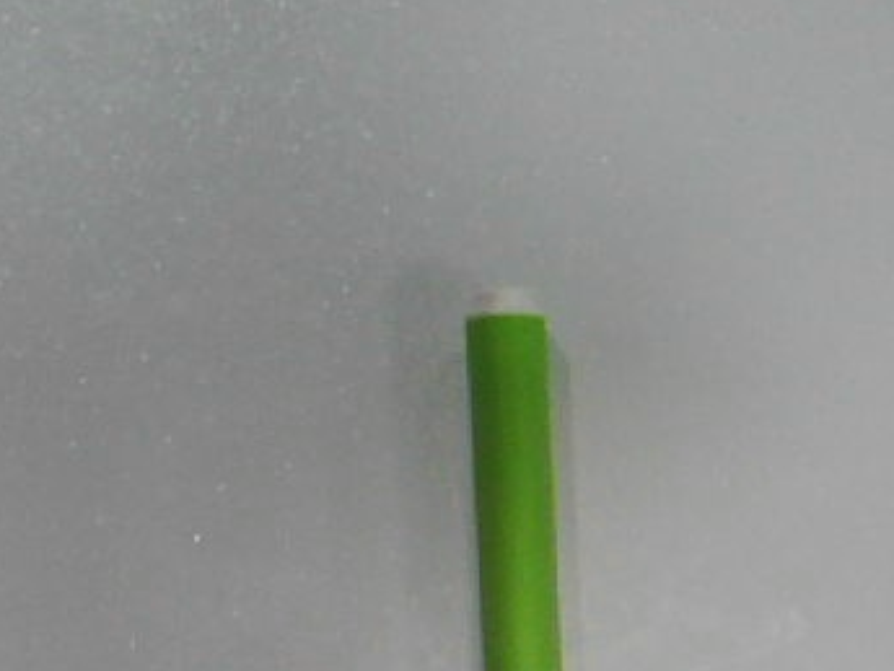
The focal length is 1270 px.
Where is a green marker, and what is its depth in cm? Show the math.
Position in the image: (509, 371)
Edge pixels: (482, 639), (557, 635)
Size in pixels = sqrt((557 - 482)**2 + (639 - 635)**2) = 75 px
Real size ~ 1.4 cm
Distance = focal length * real size / size in pixels = 1270 * 1.4 / 75 = 23.7 cm
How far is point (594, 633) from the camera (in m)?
0.255
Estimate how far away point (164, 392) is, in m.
0.253
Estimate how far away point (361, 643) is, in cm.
25.4
